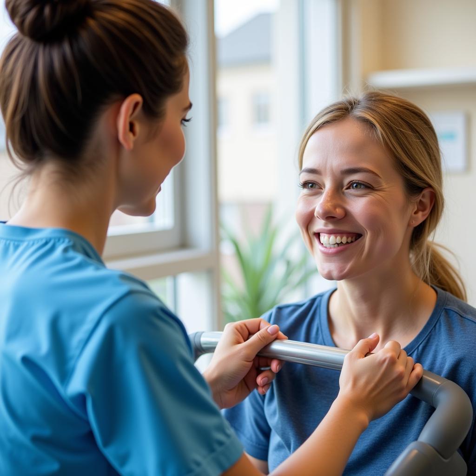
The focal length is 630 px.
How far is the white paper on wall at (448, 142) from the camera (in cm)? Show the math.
Endpoints: (448, 112), (450, 173)
Physical size ≈ 35.7 cm
Apparent size = √((450 - 448)² + (173 - 112)²) = 61 px
Depth = focal length × physical size / apparent size = 630 × 35.7 / 61 = 368.7 cm
